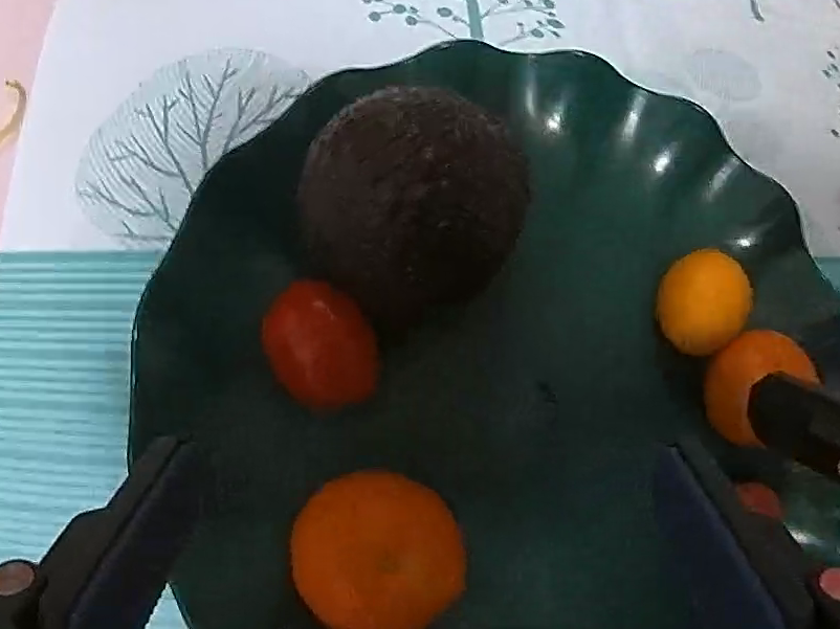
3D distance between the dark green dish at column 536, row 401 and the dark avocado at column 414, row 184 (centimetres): 8
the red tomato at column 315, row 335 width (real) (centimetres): 3
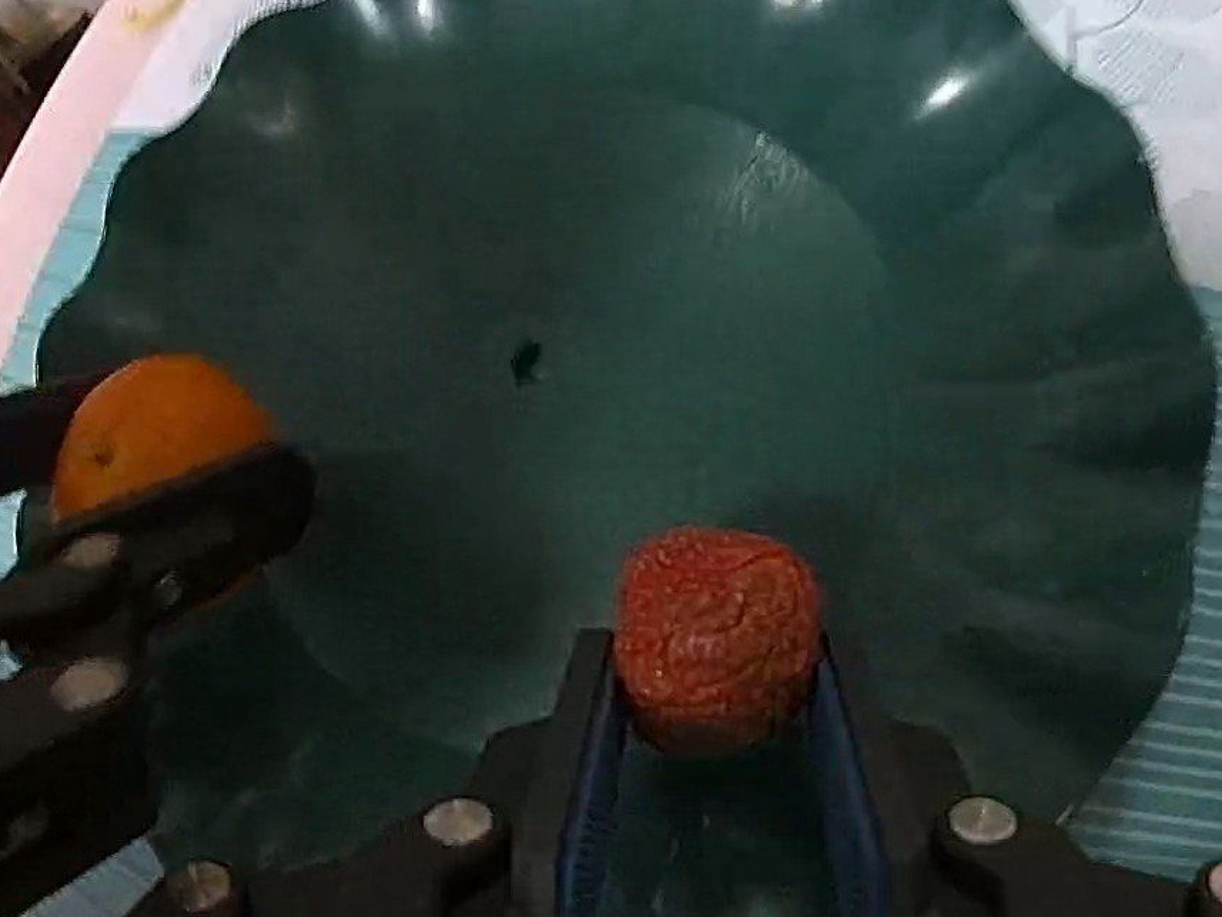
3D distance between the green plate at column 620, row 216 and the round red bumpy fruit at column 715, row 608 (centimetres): 9
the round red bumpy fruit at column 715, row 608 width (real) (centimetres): 3
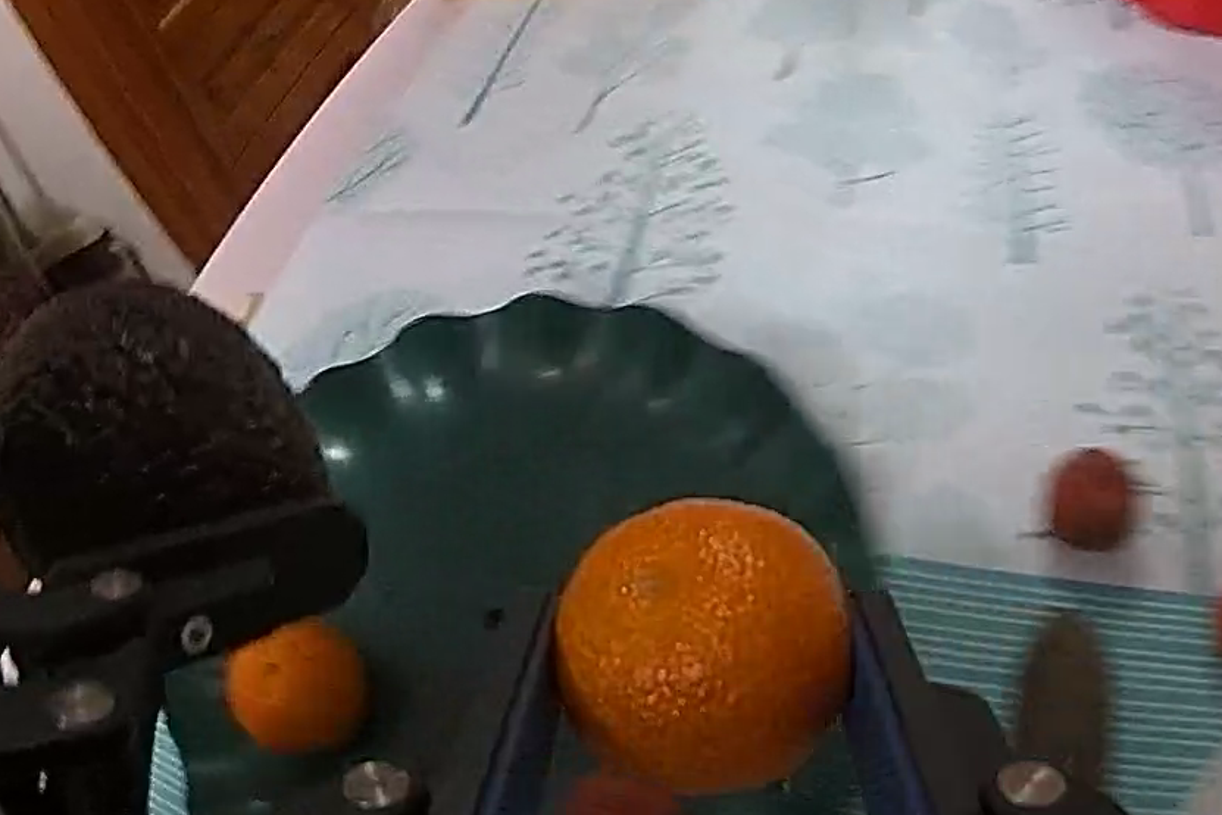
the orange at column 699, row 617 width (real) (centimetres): 4
